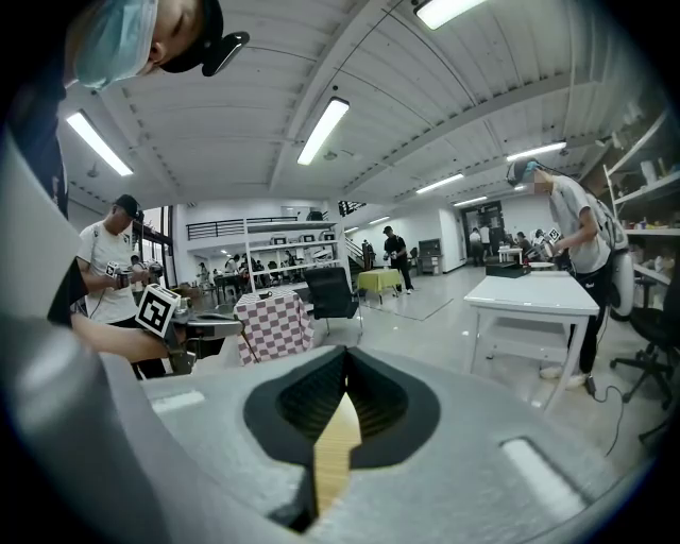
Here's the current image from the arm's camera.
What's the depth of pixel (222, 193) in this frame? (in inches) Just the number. 113.4
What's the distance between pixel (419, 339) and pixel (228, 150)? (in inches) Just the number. 155.0
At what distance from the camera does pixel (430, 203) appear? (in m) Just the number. 5.123
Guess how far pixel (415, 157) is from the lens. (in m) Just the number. 2.933
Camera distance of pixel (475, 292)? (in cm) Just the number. 73.5
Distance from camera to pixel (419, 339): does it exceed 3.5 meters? No
